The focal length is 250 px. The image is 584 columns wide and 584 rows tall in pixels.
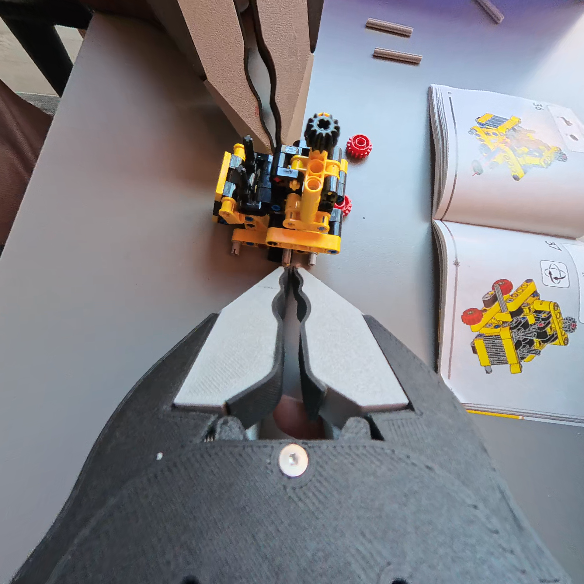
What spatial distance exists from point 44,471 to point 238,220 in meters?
0.160

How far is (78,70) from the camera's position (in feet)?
0.603

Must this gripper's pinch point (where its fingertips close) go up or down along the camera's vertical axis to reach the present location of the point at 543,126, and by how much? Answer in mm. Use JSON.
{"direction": "up", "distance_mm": 102}

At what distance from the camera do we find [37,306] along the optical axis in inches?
5.61

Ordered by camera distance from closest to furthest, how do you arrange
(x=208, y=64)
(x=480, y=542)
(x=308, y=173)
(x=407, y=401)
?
(x=480, y=542) < (x=407, y=401) < (x=308, y=173) < (x=208, y=64)

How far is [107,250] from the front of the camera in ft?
0.501

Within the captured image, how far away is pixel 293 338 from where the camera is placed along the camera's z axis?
145 millimetres

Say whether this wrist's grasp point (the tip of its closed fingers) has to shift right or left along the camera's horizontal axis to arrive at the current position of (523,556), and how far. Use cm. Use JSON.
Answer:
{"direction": "right", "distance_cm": 3.9}

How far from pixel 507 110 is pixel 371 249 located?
0.149m

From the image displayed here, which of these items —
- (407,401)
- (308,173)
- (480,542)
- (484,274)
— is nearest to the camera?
(480,542)

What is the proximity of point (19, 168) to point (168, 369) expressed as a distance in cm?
27.8

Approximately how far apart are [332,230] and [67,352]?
0.533 ft

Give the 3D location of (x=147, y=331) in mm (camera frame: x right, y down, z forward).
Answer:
(-84, 23, 142)

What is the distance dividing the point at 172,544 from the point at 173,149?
0.670 feet

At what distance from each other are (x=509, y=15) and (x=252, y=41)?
236mm

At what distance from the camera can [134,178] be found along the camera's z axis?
16.6cm

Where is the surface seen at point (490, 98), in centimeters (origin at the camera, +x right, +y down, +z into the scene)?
(14.9, -14.6, 18.4)

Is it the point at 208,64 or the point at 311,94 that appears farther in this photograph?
the point at 311,94

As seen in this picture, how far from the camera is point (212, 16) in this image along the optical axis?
0.116 metres

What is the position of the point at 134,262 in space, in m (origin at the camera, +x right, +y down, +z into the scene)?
(-0.097, -0.018, 0.152)

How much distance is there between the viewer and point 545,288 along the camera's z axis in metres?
0.145

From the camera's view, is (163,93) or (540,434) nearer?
(540,434)

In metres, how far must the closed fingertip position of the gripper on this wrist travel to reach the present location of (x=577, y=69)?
0.306

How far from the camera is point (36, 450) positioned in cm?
12.5

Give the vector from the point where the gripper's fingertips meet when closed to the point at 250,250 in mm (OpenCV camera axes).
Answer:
(-26, -13, 5)

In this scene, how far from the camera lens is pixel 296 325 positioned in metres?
0.147
